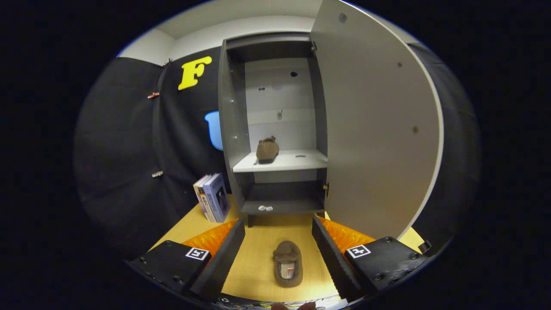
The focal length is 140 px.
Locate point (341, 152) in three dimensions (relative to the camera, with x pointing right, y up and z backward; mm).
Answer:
(171, 25, -362)

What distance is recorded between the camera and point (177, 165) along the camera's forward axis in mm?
792

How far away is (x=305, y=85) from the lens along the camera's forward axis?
629 mm

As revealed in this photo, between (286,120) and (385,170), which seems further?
(286,120)

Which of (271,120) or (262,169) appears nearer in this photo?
(262,169)

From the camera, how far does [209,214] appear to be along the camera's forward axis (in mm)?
586

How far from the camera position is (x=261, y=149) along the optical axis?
1.643 ft

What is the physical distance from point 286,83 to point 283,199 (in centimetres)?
66.0

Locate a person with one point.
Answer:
(309,306)

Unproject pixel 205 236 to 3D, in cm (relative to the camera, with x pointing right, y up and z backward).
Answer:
(-6.2, -7.2, -9.0)

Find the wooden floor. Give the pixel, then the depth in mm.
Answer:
(258, 258), 406 mm

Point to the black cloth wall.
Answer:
(129, 150)

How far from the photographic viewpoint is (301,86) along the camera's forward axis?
63.2 cm

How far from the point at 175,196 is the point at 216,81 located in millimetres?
973

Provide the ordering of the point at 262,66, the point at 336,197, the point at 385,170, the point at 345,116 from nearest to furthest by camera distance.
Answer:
the point at 385,170, the point at 345,116, the point at 336,197, the point at 262,66

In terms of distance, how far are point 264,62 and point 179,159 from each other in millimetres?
878

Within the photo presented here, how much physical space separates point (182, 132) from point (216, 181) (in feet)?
1.593

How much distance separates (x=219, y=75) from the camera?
1.286ft

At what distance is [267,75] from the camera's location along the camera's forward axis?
625 mm

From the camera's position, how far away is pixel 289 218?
25.53 inches
